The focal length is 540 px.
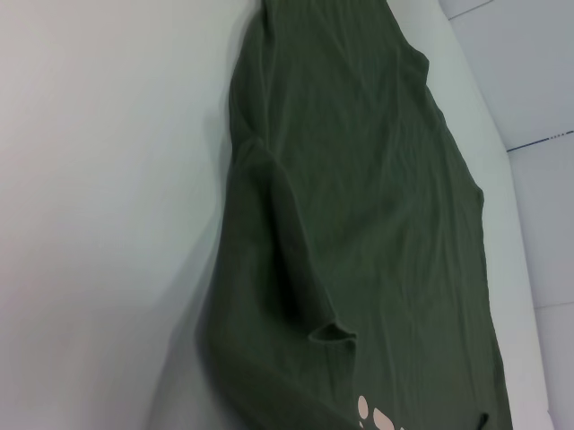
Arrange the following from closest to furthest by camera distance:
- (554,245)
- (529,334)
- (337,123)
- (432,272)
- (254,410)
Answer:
1. (254,410)
2. (337,123)
3. (432,272)
4. (529,334)
5. (554,245)

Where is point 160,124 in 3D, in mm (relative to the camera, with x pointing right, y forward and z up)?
(-53, 240, 41)

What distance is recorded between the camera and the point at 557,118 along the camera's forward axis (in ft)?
3.570

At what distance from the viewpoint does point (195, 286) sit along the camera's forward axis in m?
0.232

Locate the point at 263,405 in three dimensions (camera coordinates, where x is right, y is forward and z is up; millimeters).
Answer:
(-8, 239, -81)

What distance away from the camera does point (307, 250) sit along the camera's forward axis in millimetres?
252

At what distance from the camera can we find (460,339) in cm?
52.8

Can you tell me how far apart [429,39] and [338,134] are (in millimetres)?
440

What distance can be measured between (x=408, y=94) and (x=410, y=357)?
0.302m

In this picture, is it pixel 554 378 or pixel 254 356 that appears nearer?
pixel 254 356

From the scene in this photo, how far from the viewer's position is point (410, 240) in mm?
480

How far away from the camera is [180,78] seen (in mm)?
261

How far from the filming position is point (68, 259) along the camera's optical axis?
182 mm

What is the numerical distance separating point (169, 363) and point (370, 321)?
190 mm

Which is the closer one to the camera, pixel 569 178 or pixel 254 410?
pixel 254 410

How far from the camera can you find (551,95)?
1.045 m

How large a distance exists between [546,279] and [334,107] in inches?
29.60
